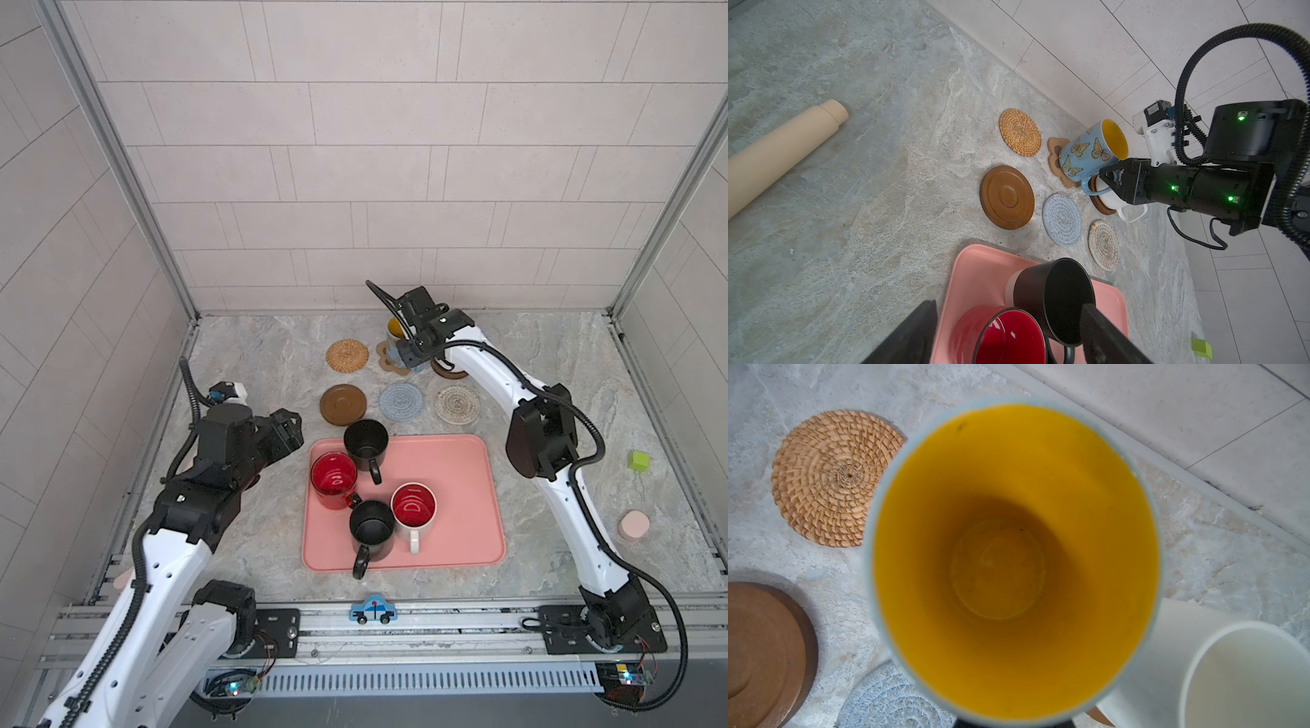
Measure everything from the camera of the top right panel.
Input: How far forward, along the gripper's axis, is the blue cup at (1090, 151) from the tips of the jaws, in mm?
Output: roughly 327 mm
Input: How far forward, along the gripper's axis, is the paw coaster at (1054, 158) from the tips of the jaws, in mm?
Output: roughly 389 mm
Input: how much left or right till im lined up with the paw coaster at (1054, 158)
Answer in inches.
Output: right: 4.3 in
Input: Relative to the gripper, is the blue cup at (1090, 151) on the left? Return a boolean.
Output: false
